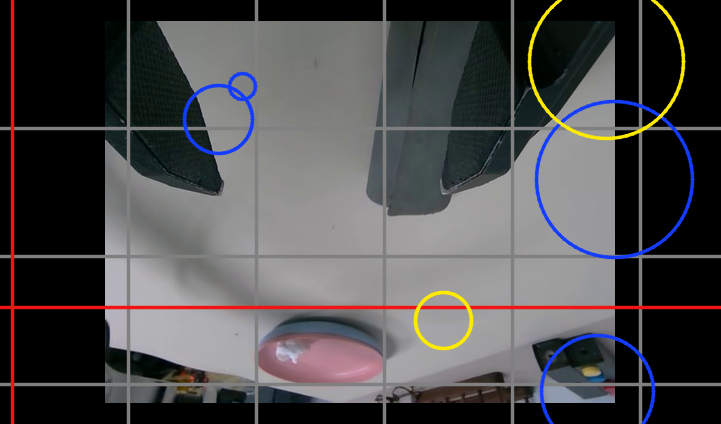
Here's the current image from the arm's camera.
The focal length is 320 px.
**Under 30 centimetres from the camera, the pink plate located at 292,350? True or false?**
false

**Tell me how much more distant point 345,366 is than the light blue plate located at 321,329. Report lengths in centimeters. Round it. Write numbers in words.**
twelve centimetres

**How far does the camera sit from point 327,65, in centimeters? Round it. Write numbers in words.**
nineteen centimetres

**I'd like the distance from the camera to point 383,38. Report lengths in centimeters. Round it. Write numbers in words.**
eighteen centimetres

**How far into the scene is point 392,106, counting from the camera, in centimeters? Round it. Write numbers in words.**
eighteen centimetres

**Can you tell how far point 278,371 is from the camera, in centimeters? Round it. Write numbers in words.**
fifty-one centimetres

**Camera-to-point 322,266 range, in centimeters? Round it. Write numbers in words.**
thirty-four centimetres

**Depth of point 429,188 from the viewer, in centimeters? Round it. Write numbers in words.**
twenty-one centimetres

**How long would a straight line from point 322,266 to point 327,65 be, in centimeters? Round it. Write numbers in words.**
twenty-one centimetres

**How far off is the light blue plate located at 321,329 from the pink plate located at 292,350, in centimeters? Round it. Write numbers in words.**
eight centimetres

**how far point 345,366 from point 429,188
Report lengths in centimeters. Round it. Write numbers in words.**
forty-three centimetres

